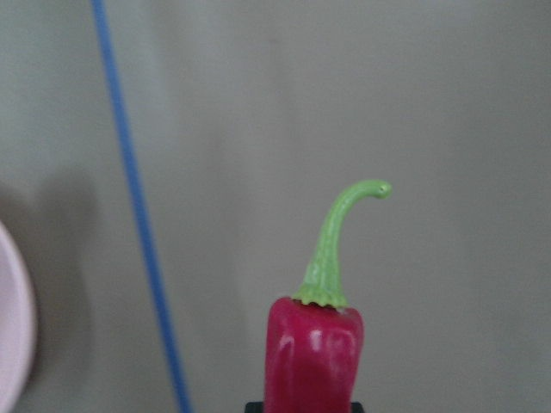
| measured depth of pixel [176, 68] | 11.2in. |
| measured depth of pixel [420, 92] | 10.3in. |
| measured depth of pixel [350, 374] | 4.2in. |
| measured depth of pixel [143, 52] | 11.4in. |
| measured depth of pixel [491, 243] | 9.8in. |
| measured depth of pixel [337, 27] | 10.6in. |
